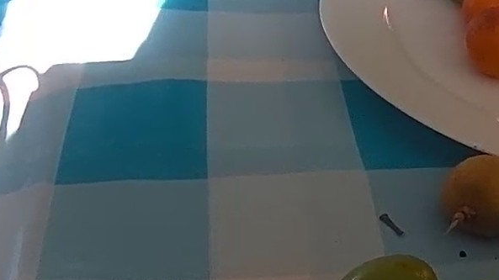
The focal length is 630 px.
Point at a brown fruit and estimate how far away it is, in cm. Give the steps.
Location: (483, 194)
Opposite edges: (476, 237), (495, 156)
Size in the image = sqrt((495 - 476)^2 + (237 - 156)^2) = 83 px
True size: about 2.8 cm
Depth = focal length * true size / size in the image = 630 * 2.8 / 83 = 21.3 cm
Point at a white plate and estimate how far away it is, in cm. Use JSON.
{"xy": [395, 38], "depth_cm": 27.1}
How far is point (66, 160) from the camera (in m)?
0.221
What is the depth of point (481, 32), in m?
0.250
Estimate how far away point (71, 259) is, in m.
0.193
